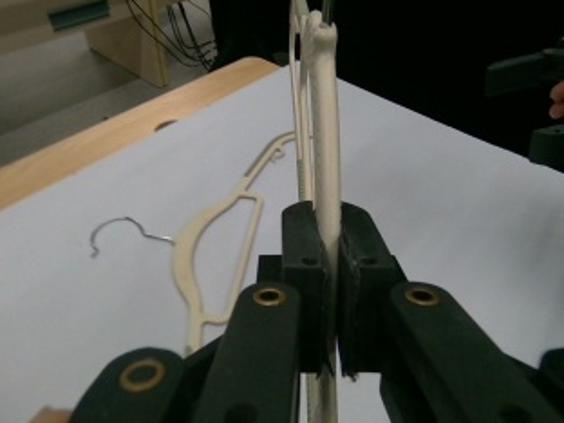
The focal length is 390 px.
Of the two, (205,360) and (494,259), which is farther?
(494,259)

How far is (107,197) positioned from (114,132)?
0.15m

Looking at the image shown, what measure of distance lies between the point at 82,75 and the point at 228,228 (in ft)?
5.65

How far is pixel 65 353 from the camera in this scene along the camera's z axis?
297 millimetres

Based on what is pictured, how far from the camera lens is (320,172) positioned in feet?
0.29

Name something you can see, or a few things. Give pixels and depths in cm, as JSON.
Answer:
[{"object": "bar", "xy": [324, 131], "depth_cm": 8.8}]

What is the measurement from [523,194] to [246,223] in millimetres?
315

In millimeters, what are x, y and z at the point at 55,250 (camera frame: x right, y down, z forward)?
(-211, 36, 362)

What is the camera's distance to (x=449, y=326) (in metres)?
0.06

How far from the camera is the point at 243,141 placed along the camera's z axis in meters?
0.49

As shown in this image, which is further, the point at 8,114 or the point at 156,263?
the point at 8,114

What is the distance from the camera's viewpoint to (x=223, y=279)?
349mm

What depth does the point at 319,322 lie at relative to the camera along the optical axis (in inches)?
3.10

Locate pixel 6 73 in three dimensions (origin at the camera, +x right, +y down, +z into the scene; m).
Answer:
(-1.223, -0.614, 1.720)

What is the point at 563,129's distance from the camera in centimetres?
22.5

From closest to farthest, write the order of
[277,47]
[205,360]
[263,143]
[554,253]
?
[205,360]
[554,253]
[263,143]
[277,47]

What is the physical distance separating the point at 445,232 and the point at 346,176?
12.4 cm

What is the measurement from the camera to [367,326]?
0.08m
